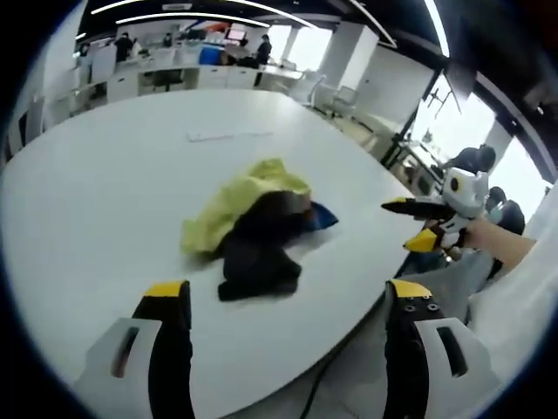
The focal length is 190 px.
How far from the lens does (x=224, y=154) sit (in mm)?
457

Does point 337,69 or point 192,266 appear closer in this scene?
point 192,266

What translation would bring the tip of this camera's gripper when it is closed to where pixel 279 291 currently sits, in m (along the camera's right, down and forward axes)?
(-0.009, 0.083, 0.135)

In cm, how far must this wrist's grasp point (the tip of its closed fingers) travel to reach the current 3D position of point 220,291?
15.3

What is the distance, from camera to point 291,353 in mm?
197

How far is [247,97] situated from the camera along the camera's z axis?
87.6cm

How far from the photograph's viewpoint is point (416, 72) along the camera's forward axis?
9.569 ft

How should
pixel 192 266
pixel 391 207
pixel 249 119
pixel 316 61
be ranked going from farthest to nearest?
pixel 316 61, pixel 249 119, pixel 391 207, pixel 192 266

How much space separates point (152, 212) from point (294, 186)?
0.305 metres

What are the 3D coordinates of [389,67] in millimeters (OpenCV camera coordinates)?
(2793, -3720, 3428)

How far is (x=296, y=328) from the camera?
0.745 feet

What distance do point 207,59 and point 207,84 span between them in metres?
0.358

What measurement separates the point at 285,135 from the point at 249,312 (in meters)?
0.578

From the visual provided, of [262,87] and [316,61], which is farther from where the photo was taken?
[316,61]

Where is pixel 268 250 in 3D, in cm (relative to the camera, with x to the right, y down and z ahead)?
(-2.9, 7.1, 27.6)

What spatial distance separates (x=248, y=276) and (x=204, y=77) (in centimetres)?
239.8

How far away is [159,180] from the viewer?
32.9 centimetres

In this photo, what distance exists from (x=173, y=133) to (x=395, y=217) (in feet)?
2.400

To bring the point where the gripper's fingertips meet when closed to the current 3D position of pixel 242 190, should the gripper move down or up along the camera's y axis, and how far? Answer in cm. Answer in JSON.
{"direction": "up", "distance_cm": 7.3}

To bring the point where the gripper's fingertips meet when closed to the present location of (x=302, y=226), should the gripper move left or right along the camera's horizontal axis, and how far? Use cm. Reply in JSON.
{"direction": "right", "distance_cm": 2.9}

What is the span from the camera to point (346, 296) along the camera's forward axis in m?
0.287

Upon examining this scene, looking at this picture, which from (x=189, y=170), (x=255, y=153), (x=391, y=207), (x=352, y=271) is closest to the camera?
(x=391, y=207)

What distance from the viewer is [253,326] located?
213 millimetres

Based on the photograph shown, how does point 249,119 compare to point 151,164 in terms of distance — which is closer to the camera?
point 151,164

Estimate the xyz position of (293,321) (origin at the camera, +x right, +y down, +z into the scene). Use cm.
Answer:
(1.0, 17.3, 23.4)

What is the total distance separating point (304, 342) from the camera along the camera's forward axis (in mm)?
214

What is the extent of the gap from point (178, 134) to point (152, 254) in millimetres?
385
